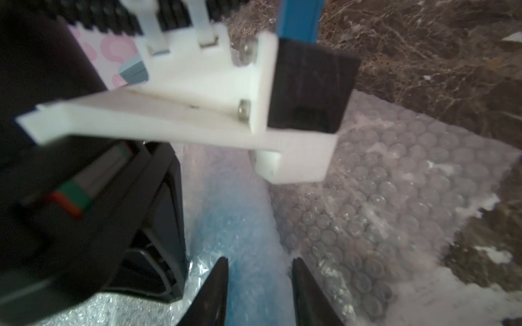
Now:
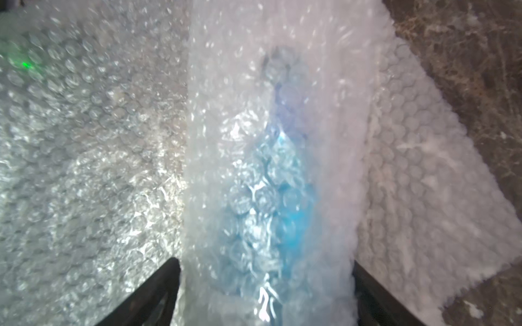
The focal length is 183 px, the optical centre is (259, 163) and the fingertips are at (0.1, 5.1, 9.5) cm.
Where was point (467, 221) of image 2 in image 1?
[429, 164]
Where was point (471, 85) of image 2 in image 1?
[376, 63]
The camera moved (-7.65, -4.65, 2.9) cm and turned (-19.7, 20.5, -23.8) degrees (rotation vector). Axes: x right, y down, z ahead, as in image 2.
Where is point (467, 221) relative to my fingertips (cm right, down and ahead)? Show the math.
Match in image 1: (429, 164)
Lens distortion: small
With the camera's turn undone = (429, 164) rotated by (19.7, -20.5, 23.8) degrees = (336, 151)
Shift in x = 336 - 467 = -131 px
Pixels from centre = 336 - 259 = 77 px
Depth = (focal length · move right - pixels from centre · move ahead) / shift = (183 · (-7.65) - 77 · 2.9) / (-131) = (-1399.95 - 223.3) / (-131) = -1623.25 / (-131) = 12.4 cm
Right of the camera ≈ 14.2 cm
Down from the camera ≈ 3.7 cm
From the fingertips = (right, down, depth) - fingertips = (14.2, 3.7, 12.4) - (0.1, 5.1, 9.5) = (14.1, -1.4, 2.9) cm
Would closing now pinch that exact spot? no
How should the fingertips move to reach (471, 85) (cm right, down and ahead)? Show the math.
Match in image 1: (376, 63)
Lens distortion: small
With the camera's turn undone = (376, 63) rotated by (19.7, -20.5, 23.8) degrees = (355, 44)
Shift in x = 355 - 471 = -116 px
Pixels from centre = 355 - 259 = 96 px
Depth = (focal length · move right - pixels from centre · move ahead) / shift = (183 · (-7.65) - 96 · 2.9) / (-116) = (-1399.95 - 278.4) / (-116) = -1678.35 / (-116) = 14.5 cm
Right of the camera ≈ 16.9 cm
Down from the camera ≈ -5.8 cm
From the fingertips = (right, down, depth) - fingertips = (16.9, -5.8, 14.5) - (0.1, 5.1, 9.5) = (16.8, -10.9, 5.0) cm
Would closing now pinch that exact spot? no
